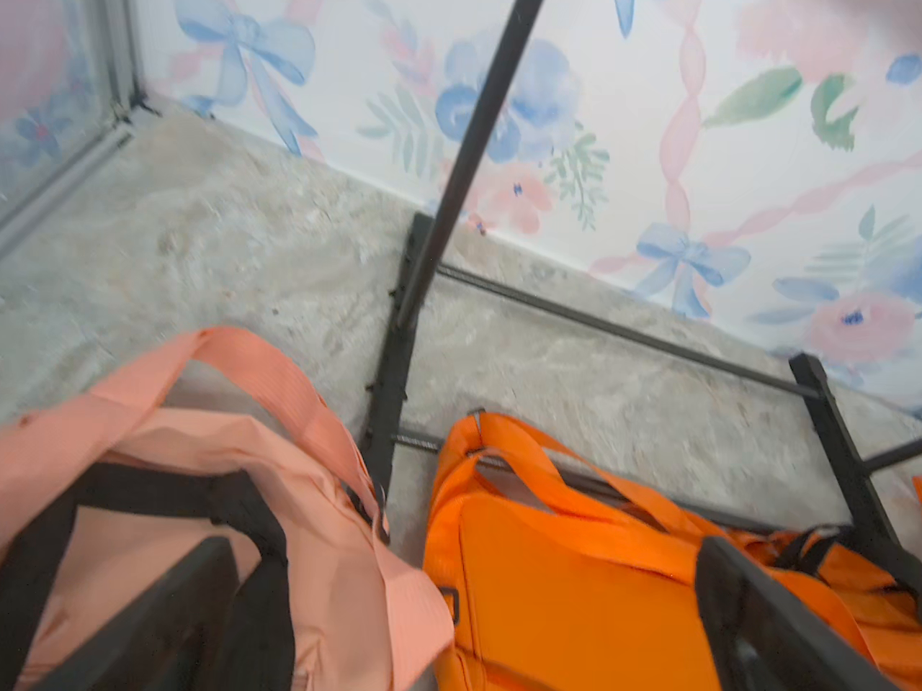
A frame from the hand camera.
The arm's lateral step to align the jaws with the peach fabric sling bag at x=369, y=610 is 57 millimetres left.
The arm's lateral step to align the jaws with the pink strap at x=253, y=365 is 164 millimetres left.
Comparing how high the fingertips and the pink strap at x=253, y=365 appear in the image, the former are lower.
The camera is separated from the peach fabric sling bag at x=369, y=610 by 283 millimetres.
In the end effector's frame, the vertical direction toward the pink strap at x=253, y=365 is down.
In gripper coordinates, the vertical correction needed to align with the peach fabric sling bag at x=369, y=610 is 201 millimetres down.
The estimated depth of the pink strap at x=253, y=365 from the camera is 373 millimetres.
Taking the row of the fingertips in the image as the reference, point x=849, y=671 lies below it.
